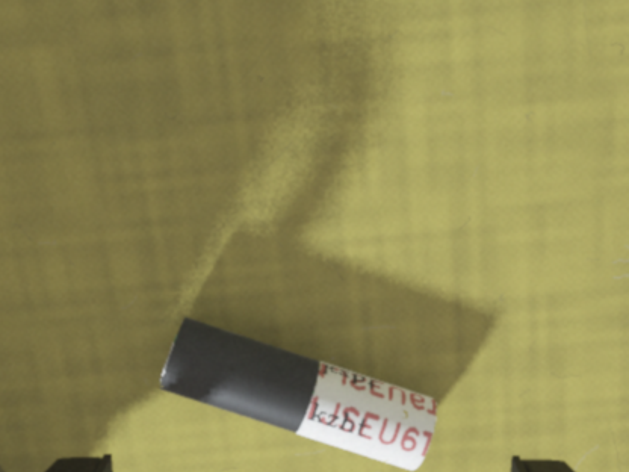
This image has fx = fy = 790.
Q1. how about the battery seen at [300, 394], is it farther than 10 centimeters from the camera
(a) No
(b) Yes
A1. (b) Yes

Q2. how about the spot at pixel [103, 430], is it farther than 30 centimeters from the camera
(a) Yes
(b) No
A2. (b) No

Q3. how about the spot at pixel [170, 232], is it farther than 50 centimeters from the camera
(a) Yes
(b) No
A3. (b) No

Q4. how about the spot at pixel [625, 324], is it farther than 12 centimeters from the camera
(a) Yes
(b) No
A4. (a) Yes

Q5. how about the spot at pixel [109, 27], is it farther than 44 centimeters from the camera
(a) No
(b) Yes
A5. (a) No

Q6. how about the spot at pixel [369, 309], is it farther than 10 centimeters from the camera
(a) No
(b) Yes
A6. (b) Yes

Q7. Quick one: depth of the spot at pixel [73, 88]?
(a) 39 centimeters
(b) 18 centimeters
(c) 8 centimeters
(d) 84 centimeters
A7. (b) 18 centimeters

